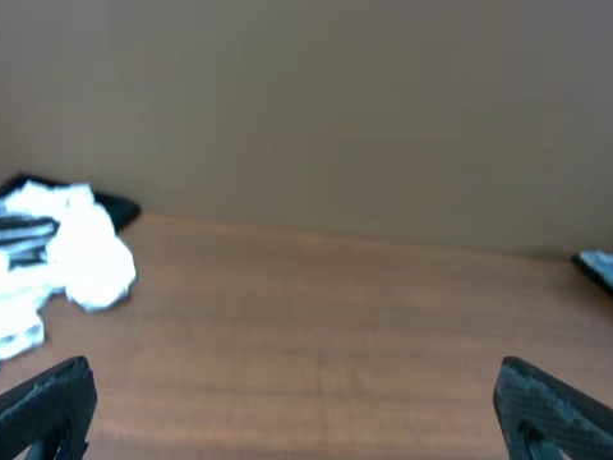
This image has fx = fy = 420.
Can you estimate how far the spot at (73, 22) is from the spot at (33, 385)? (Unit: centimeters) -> 54.4 cm
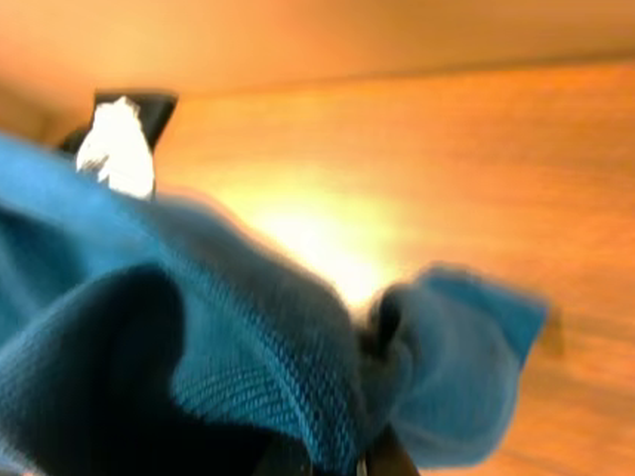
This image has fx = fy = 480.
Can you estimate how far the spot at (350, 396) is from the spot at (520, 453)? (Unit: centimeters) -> 31.8 cm
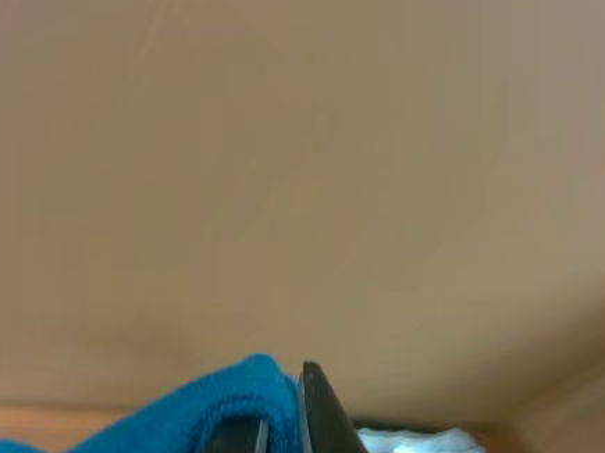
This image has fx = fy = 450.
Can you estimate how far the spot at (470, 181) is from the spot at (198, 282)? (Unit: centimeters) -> 24.2 cm
